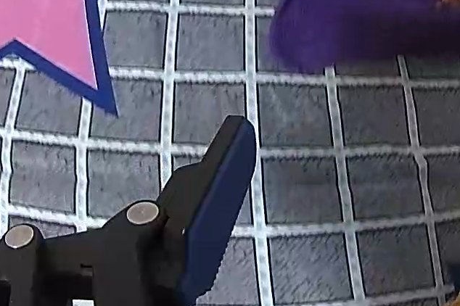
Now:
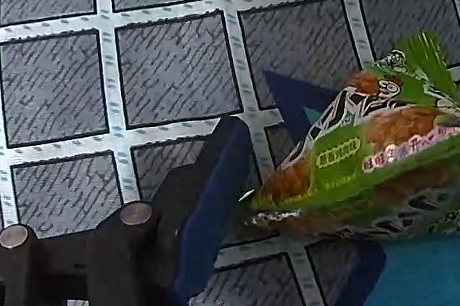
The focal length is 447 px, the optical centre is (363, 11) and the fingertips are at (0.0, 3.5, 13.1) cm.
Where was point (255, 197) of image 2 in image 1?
out of view
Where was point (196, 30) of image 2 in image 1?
[409, 235]
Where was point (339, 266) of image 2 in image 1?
out of view
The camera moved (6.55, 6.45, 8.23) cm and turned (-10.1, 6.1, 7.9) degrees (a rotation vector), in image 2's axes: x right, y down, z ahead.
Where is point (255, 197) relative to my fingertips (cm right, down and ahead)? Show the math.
Match in image 1: out of view, so can't triangulate
Depth ≈ 11.1 cm
Right of the camera ≈ -2.9 cm
Down from the camera ≈ 5.0 cm
Offset = (right, down, depth) - fingertips = (-2.9, 5.0, 11.1) - (0.0, 3.5, 13.1) = (-2.9, 1.5, -2.0) cm
Between the fingers? maybe
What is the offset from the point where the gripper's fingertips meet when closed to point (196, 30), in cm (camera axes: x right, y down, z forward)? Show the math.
Match in image 1: (409, 235)
Lens distortion: too large to triangulate
Depth ≈ 13.4 cm
Right of the camera ≈ -5.2 cm
Down from the camera ≈ 0.6 cm
Offset = (right, down, depth) - fingertips = (-5.2, 0.6, 13.4) - (0.0, 3.5, 13.1) = (-5.2, -2.9, 0.3) cm
Between the fingers? no
